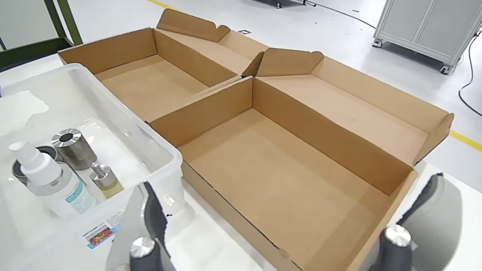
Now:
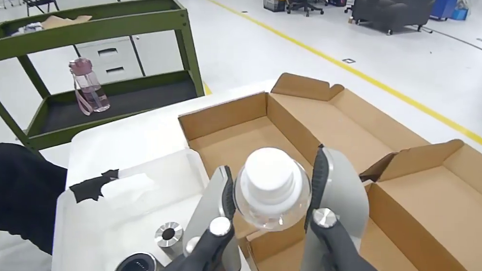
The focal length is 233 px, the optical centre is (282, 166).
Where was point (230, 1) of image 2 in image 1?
out of view
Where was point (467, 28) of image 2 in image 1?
[344, 1]
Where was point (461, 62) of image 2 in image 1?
[343, 30]
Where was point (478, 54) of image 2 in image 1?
[354, 23]
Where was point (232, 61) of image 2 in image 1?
hidden
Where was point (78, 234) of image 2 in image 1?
out of view
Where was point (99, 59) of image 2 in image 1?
out of view
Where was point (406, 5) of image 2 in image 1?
out of view
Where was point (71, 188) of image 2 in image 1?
out of view
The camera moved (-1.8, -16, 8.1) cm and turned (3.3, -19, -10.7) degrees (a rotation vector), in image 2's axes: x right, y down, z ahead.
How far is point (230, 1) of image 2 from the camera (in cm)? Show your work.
Same point in image 1: out of view, so can't triangulate
Depth by eye ≈ 424.6 cm
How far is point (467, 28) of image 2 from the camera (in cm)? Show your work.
Same point in image 1: (344, 1)
Lens distortion: too large to triangulate
Depth by eye ≈ 344.5 cm
